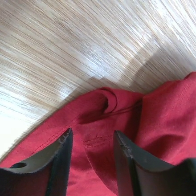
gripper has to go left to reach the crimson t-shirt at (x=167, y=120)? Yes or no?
No.
